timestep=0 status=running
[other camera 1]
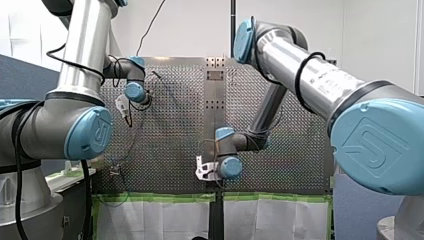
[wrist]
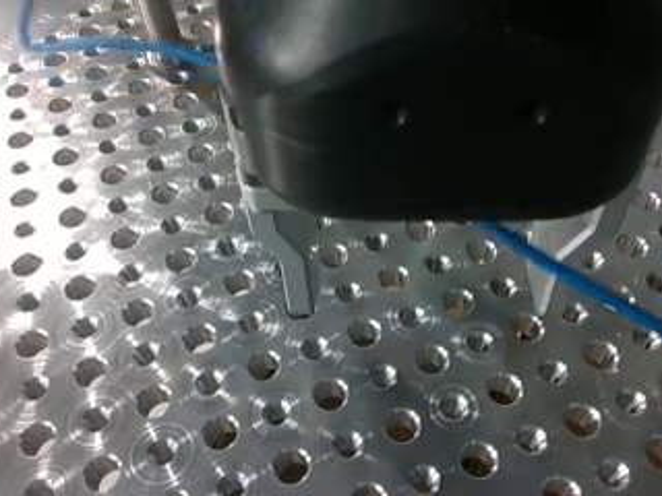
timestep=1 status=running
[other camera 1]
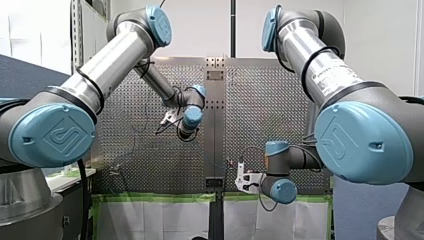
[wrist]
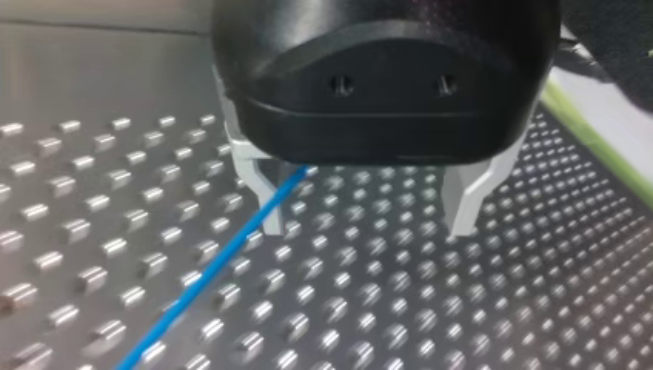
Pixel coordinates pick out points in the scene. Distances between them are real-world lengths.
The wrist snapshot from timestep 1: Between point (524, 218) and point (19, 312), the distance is 26.8cm.
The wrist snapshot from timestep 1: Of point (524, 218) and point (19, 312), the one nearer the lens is point (19, 312).
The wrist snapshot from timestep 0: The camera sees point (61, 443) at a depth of 16.0cm.
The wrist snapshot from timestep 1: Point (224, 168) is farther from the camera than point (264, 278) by 2.9cm.
